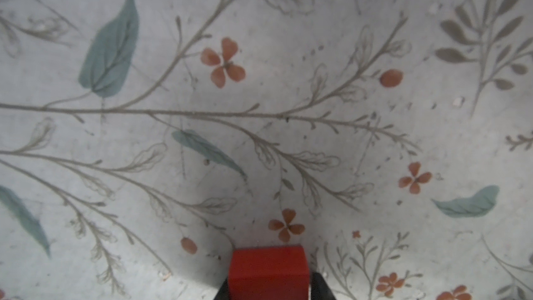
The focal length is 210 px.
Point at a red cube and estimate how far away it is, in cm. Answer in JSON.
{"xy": [269, 278], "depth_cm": 7.9}
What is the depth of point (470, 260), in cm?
9.9
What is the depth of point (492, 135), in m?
0.082
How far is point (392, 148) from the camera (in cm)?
8.2
